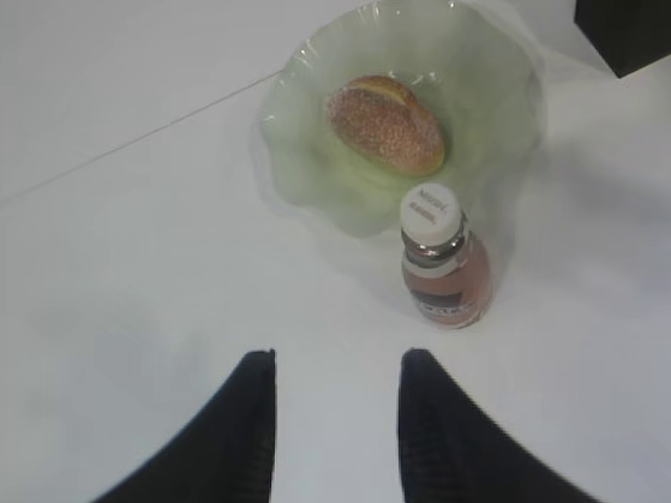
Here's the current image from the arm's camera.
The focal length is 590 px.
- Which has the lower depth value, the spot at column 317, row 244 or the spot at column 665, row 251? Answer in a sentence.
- Pretty sure it's the spot at column 665, row 251.
